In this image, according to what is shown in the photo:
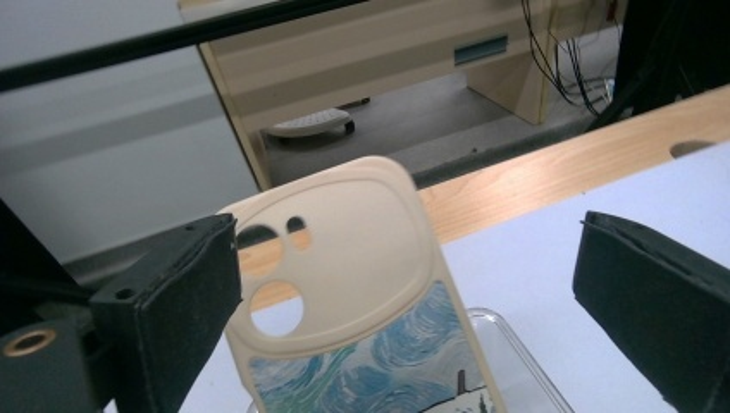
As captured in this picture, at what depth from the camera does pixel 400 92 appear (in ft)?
7.137

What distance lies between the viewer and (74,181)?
1.153 metres

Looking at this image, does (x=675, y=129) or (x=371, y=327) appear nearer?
(x=371, y=327)

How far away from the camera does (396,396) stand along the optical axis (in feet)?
0.414

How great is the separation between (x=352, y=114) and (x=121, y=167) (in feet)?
3.918

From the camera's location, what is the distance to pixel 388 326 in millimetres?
130

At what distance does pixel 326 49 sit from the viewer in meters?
1.194

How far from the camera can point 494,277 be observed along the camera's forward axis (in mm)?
247

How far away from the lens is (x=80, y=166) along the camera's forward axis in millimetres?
1135

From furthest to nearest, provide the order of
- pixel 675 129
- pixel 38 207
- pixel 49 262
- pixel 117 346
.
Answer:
pixel 38 207, pixel 49 262, pixel 675 129, pixel 117 346

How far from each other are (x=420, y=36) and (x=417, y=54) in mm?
58

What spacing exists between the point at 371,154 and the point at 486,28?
69.1cm

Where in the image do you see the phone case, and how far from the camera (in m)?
(362, 291), 0.132 m

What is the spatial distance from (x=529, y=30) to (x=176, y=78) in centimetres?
122.0

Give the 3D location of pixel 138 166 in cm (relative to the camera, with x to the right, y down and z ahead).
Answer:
(-72.6, -12.9, 118.5)

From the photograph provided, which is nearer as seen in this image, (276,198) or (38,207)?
(276,198)

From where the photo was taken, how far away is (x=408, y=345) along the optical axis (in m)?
0.130

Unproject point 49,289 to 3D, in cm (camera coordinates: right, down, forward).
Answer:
(-84.4, 22.3, 98.6)
